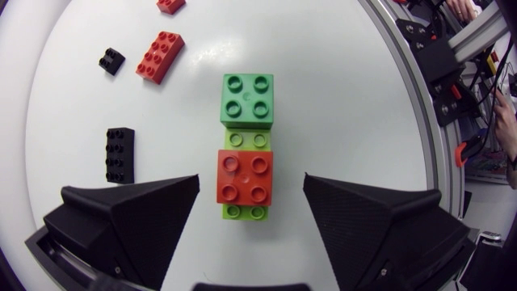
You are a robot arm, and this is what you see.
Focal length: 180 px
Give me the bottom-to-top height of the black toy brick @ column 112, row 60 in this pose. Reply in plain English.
It stands 0.022 meters high.
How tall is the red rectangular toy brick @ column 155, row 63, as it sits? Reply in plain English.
It's 0.023 meters tall.
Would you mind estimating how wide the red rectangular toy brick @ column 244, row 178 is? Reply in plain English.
Looks like 0.031 meters.
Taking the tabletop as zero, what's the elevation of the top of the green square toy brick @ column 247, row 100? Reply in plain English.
It reaches 0.080 meters.
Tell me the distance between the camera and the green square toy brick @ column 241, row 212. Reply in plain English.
0.110 meters.
